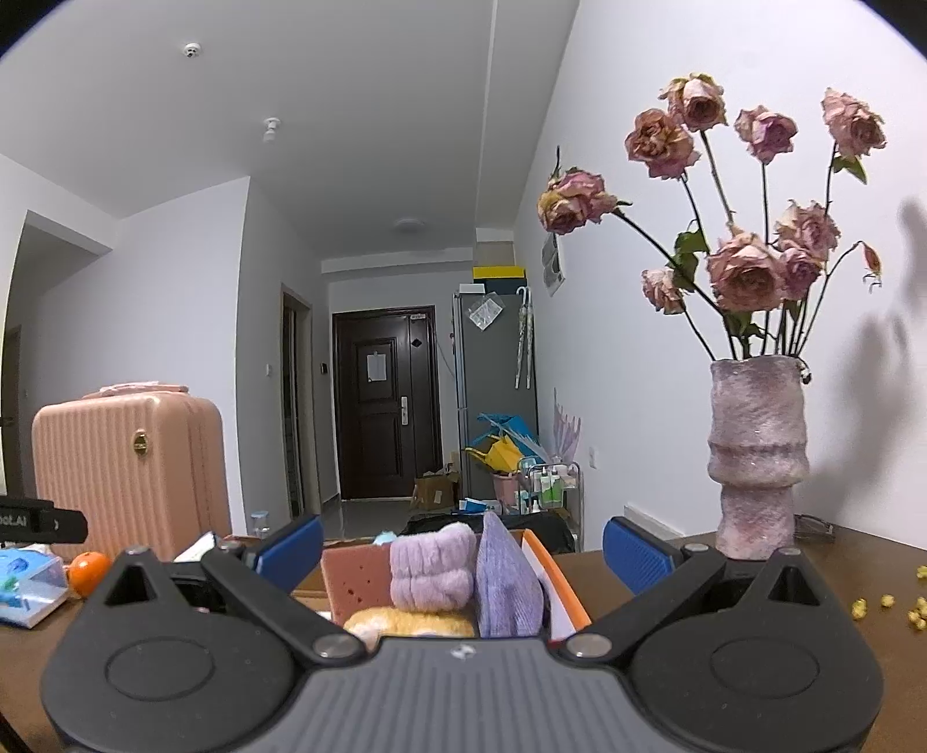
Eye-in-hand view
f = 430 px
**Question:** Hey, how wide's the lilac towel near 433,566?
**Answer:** 5.6 cm.

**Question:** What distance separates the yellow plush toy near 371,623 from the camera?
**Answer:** 26.7 cm.

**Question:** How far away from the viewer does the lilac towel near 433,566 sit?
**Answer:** 26.8 cm.

